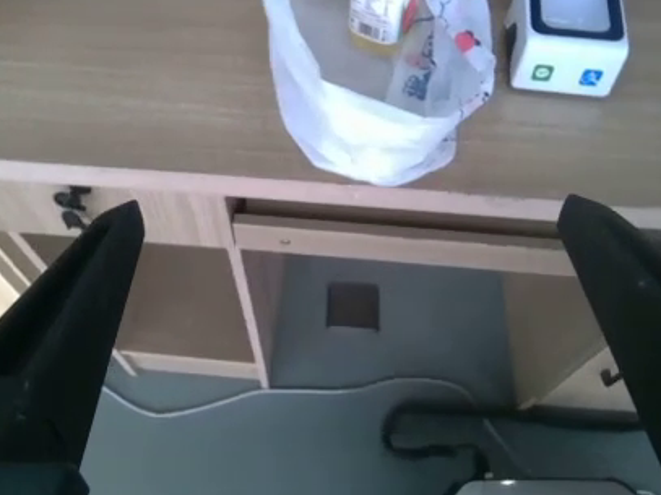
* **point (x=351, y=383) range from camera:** 1.103 meters
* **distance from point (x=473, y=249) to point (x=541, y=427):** 0.674 meters
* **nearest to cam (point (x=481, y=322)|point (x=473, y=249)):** point (x=473, y=249)
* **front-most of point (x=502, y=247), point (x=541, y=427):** point (x=502, y=247)
